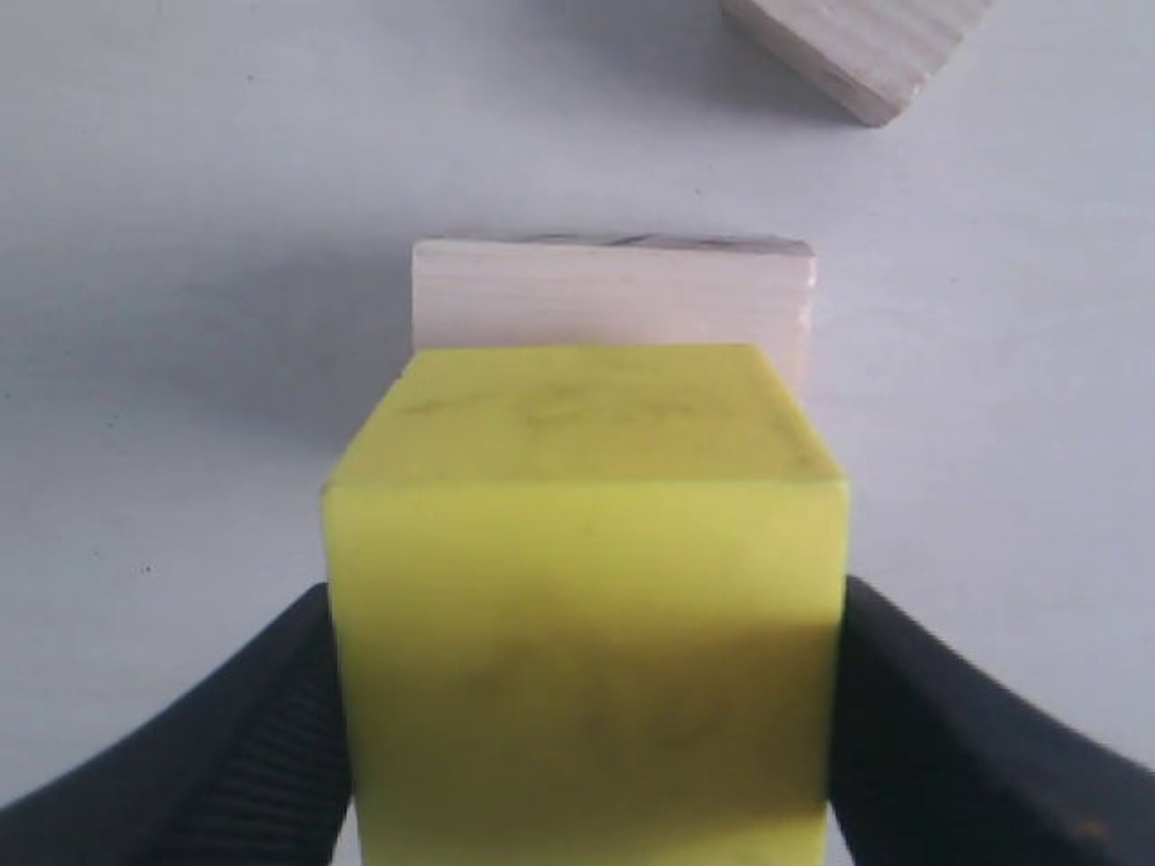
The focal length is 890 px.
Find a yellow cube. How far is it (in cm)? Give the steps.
Location: (587, 542)
Edge pixels: (332, 606), (841, 606)
Apparent size = 841 - 332 = 509 px
True size ≈ 5.4 cm
Depth = focal length · true size / apparent size = 890 · 5.4 / 509 = 9.4 cm
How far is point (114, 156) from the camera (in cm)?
28.7
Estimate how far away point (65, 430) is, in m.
0.32
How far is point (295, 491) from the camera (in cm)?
29.8
